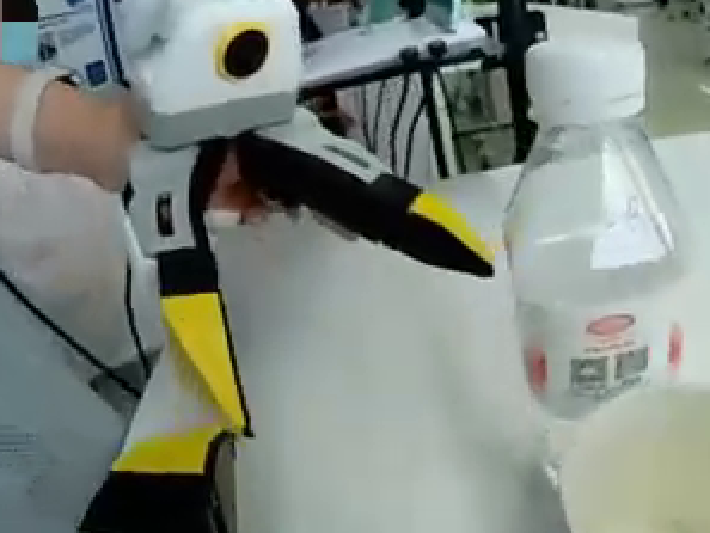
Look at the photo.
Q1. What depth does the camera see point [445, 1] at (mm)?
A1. 407 mm

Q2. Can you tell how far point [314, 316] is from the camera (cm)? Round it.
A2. 35 cm

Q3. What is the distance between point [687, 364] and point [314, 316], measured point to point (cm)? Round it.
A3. 24 cm

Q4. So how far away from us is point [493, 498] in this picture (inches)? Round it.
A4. 8 in

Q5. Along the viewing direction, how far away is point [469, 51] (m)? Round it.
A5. 0.40 m

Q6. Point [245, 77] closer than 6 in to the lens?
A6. no

